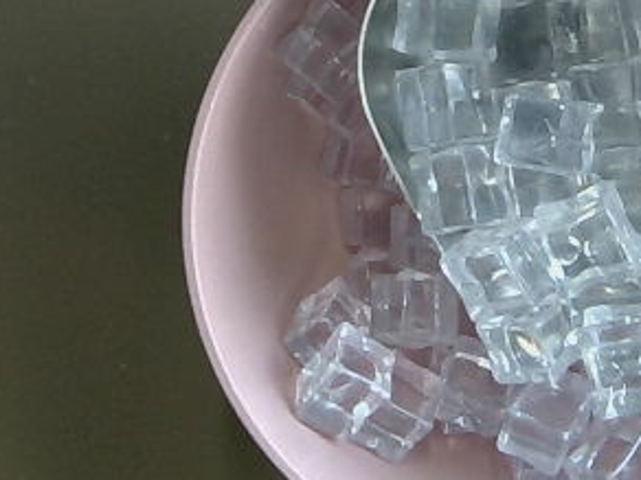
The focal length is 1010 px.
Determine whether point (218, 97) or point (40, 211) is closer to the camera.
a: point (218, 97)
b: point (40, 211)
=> a: point (218, 97)
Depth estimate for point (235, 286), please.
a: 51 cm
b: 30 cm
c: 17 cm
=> b: 30 cm
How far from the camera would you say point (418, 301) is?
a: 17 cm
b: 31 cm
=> b: 31 cm
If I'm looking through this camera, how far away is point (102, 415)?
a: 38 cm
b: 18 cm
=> a: 38 cm
